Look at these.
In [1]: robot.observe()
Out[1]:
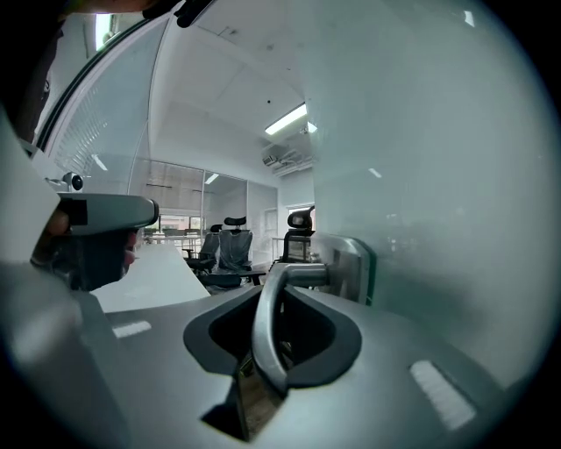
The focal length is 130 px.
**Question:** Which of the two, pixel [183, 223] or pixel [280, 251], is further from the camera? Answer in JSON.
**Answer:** {"result": "pixel [280, 251]"}

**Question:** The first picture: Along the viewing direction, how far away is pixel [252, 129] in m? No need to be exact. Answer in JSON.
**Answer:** {"result_m": 3.3}

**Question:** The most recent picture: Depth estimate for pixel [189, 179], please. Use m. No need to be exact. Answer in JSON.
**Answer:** {"result_m": 2.6}

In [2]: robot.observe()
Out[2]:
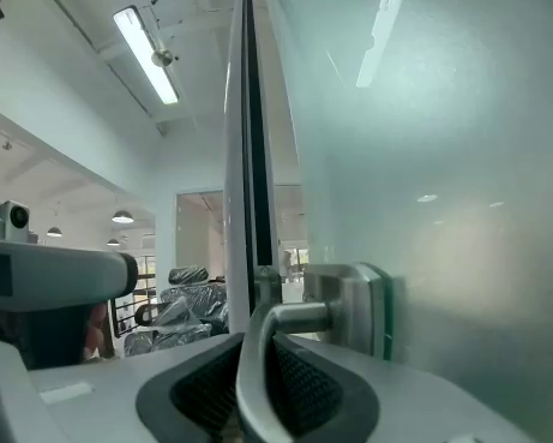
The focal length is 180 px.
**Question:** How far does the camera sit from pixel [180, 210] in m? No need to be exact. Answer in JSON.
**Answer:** {"result_m": 2.9}

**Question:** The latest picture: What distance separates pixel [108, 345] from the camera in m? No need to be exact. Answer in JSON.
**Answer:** {"result_m": 1.6}

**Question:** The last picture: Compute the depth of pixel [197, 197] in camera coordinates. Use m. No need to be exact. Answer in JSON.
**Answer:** {"result_m": 3.1}

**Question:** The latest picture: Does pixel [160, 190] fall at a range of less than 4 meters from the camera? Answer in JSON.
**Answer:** {"result": true}

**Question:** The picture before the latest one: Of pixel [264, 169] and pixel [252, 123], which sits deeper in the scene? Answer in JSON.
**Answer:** {"result": "pixel [264, 169]"}

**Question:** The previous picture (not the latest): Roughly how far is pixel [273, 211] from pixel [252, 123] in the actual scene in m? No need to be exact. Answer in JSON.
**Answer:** {"result_m": 2.7}

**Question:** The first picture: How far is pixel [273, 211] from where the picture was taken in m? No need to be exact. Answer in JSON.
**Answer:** {"result_m": 4.4}

